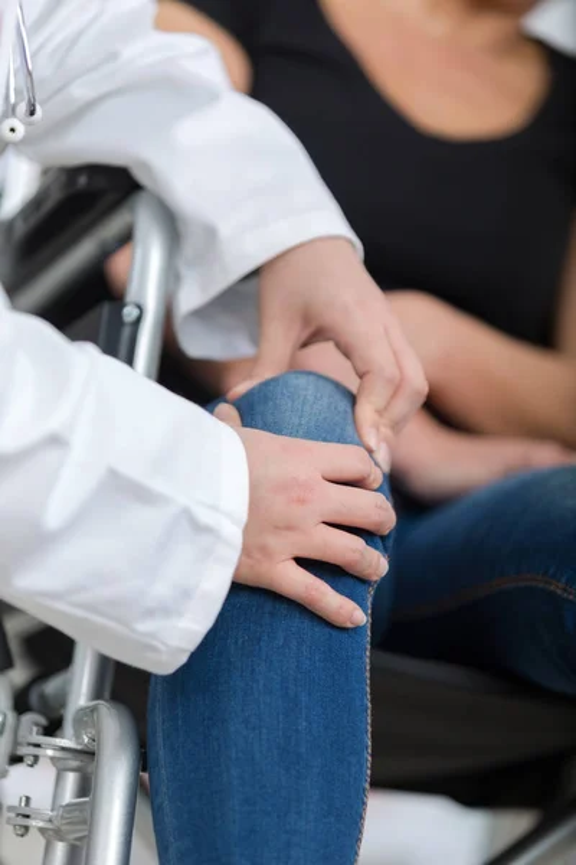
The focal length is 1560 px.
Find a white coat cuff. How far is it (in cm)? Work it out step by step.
Position in the image: (222, 551)
Edge pixels: (176, 666), (239, 438)
Size in pixels = √((239 − 176)² + (666 − 438)²) = 237 px
Real size ≈ 14.5 cm
Depth = focal length × real size / size in pixels = 1560 × 14.5 / 237 = 95.4 cm
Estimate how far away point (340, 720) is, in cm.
95.7
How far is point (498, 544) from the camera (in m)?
1.23
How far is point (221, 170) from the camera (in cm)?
124.2
